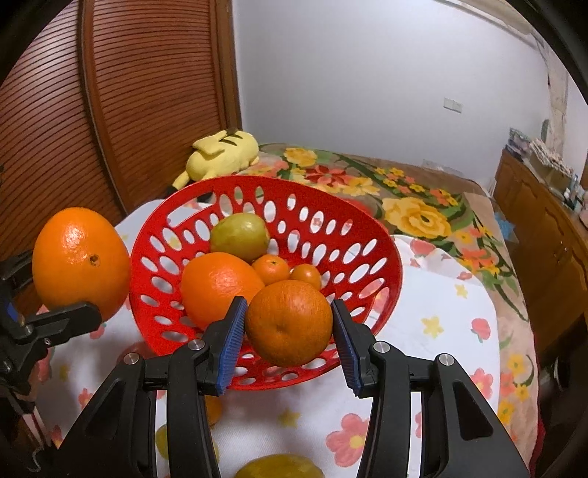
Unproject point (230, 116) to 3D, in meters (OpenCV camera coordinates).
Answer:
(-0.343, -0.761, 1.166)

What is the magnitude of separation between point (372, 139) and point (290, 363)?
206.8 centimetres

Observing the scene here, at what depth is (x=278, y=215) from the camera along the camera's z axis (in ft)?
0.948

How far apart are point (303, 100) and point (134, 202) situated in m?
1.680

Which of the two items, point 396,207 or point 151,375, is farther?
point 396,207

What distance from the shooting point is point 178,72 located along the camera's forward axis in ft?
2.297

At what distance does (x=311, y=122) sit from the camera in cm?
187.1

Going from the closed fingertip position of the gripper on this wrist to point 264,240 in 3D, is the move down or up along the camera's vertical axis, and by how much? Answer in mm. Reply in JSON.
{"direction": "up", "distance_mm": 41}

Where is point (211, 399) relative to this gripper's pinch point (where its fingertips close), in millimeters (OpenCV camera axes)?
(-67, 96, 22)

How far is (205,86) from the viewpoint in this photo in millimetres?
889

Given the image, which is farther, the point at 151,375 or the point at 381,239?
the point at 381,239

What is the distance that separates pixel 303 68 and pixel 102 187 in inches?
70.53

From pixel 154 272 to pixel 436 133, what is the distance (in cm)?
211.8

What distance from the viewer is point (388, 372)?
6.3 cm

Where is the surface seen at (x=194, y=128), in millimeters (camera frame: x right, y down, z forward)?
(-458, -567, 940)

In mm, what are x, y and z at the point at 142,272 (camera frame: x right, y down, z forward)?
(-139, 27, 183)

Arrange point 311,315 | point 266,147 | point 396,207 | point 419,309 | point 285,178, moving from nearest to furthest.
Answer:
point 311,315
point 419,309
point 396,207
point 285,178
point 266,147

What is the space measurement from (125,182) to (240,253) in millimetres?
770

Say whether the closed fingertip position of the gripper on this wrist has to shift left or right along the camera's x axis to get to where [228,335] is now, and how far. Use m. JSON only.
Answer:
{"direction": "left", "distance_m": 0.026}

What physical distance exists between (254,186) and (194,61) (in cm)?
100.7

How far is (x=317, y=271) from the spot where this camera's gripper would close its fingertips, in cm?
12.9

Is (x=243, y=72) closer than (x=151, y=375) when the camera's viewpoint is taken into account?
No

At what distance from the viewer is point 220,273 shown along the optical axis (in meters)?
0.186

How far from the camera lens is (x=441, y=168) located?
1.626 m

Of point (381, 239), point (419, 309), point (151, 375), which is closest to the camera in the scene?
point (151, 375)

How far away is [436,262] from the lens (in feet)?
1.410

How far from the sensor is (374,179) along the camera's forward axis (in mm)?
1052
